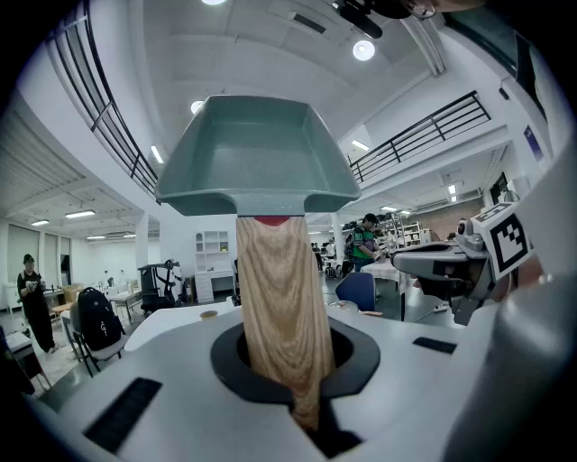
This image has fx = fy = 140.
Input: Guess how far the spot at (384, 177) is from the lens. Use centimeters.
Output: 292.3 centimeters
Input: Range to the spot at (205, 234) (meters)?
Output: 3.543 meters
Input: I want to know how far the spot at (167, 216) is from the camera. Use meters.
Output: 3.135 meters
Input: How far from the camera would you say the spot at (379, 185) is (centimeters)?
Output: 319.7 centimeters
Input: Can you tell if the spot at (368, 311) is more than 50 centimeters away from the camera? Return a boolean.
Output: true
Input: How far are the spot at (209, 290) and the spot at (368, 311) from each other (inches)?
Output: 138.1 inches
